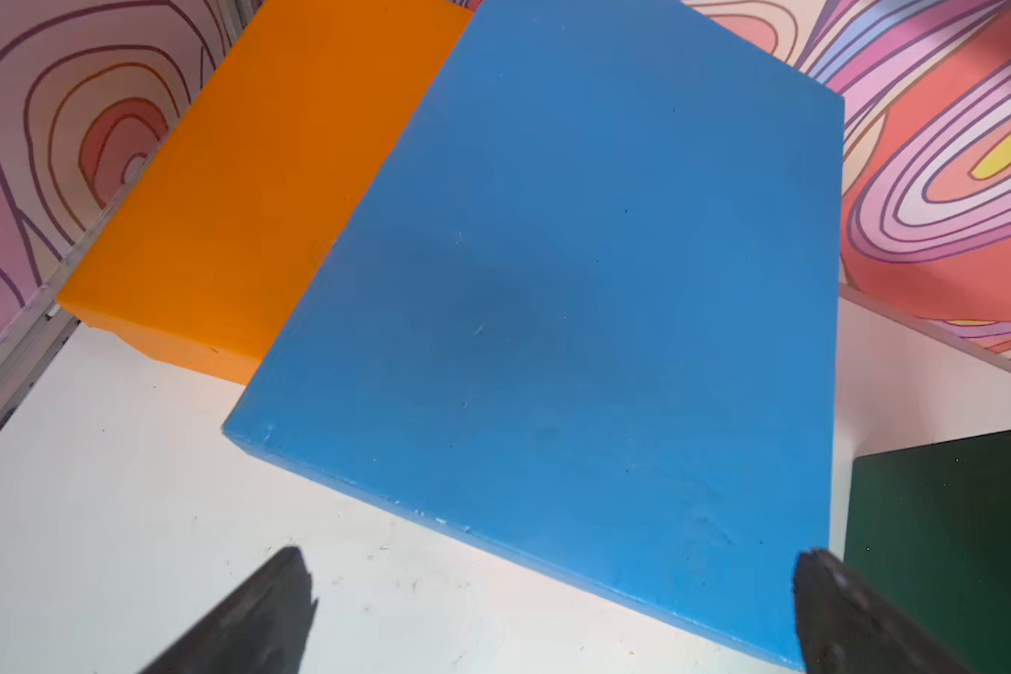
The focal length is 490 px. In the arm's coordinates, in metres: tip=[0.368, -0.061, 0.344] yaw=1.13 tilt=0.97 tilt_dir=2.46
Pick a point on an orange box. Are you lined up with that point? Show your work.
Orange box: at (266, 171)
Where the gripper would land if lowered vertically: (408, 564)
Offset right in the image ≈ -0.130 m
Offset up in the image ≈ 0.226 m
Image right, in the arm's axes = (cos(yaw), sin(yaw)) = (cos(1.13), sin(1.13)) = (0.427, 0.904)
Image up, in the arm's axes = (-sin(yaw), cos(yaw)) = (-0.904, 0.427)
Move = offset right * image right + offset up * image up = -0.130 * (0.427, 0.904) + 0.226 * (-0.904, 0.427) = (-0.260, -0.021) m
New position = tip + move = (0.368, -0.061) + (-0.260, -0.021) = (0.108, -0.082) m
Length of the move = sqrt((-0.260)^2 + (-0.021)^2) = 0.261 m
Lined up (within 0.02 m)? 0.261 >= 0.02, so no
